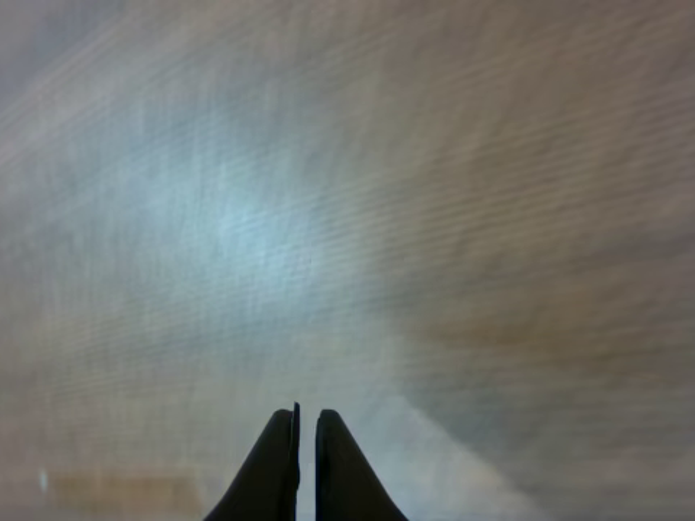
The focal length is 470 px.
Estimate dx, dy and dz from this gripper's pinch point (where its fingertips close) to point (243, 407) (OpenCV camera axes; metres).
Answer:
(-0.022, 0.009, 0.042)

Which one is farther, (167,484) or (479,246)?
(167,484)

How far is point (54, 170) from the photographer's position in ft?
0.497

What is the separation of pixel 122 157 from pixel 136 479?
0.370ft

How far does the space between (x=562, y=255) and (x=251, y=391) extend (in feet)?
0.292

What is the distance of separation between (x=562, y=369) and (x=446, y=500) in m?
0.044

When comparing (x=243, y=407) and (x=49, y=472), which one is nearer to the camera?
(x=243, y=407)

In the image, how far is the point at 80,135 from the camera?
0.472 feet

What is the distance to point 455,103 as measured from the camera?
10.1 centimetres

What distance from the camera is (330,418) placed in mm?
86

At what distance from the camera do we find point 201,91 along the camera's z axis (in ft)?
0.407

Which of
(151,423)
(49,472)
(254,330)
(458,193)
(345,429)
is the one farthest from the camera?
(49,472)

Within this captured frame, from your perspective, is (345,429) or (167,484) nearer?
(345,429)

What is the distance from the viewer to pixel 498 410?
109 millimetres

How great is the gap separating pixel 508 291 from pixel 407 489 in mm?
58

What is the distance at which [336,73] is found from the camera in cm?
11.0

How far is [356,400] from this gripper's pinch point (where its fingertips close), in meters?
0.030

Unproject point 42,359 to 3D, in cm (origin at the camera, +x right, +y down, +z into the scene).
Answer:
(-11.8, 3.9, 17.2)

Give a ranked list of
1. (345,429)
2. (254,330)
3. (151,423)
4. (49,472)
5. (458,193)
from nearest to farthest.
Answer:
(345,429) < (458,193) < (254,330) < (151,423) < (49,472)

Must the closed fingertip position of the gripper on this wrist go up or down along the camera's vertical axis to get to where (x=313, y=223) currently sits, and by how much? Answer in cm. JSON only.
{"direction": "up", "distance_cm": 4.4}

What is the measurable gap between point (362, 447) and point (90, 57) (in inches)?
5.50

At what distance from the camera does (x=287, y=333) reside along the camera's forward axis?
0.127 meters

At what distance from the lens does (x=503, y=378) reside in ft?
0.352

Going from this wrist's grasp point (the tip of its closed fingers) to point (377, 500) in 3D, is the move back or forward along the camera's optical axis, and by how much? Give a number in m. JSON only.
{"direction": "back", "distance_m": 0.034}

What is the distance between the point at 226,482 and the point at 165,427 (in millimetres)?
27

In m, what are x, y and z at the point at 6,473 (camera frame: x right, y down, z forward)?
(-0.152, 0.096, 0.196)

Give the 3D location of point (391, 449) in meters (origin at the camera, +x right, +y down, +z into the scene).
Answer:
(0.011, 0.048, 0.121)
